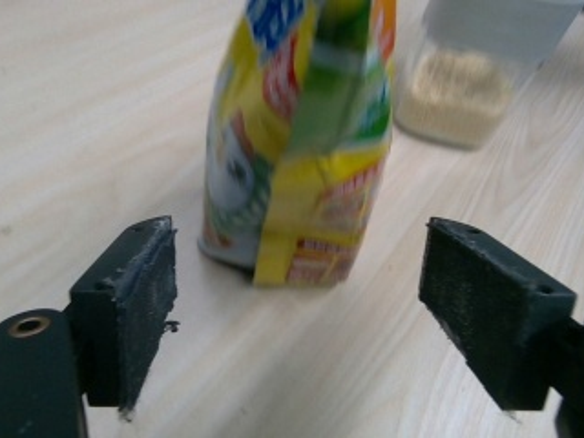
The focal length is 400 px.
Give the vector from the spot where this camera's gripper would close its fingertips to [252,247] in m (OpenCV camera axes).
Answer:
(-0.019, 0.005, 0.060)

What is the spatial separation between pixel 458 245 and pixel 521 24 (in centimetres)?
18.6

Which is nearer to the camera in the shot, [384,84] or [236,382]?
[384,84]

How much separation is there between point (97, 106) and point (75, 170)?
0.204 ft

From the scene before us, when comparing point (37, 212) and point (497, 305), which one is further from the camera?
point (37, 212)

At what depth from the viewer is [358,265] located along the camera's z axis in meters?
0.212

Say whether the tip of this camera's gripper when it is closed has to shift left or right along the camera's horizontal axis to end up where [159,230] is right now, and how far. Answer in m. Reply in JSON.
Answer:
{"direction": "left", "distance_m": 0.033}

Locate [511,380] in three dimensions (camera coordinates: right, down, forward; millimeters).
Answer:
(40, 30, 75)

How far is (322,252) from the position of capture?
17.2 cm

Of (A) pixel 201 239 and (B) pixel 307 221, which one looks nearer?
(B) pixel 307 221

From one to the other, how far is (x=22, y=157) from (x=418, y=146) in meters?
0.256

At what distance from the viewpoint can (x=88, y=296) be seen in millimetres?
65

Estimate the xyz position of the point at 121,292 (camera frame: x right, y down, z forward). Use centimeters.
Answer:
(-3.0, 1.3, 6.8)

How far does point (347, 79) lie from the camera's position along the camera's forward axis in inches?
4.31

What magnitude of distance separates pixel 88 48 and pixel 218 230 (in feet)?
0.762

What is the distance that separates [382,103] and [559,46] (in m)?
0.413

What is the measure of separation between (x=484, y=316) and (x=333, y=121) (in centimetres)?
6.7

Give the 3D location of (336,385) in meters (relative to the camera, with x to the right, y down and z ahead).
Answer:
(0.019, 0.072, 0.171)

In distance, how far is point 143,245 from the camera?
0.271 feet

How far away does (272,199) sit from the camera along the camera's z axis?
0.473 ft

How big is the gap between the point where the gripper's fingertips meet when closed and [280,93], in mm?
44

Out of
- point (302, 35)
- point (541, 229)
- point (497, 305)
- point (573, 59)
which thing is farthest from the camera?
point (573, 59)

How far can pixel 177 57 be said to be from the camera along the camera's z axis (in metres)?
0.313

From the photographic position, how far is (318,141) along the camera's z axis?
0.412ft

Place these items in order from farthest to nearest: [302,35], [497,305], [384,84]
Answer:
[384,84], [302,35], [497,305]

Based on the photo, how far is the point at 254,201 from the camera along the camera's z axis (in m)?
0.148

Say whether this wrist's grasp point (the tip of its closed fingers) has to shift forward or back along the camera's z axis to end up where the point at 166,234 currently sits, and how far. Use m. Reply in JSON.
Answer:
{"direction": "back", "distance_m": 0.022}
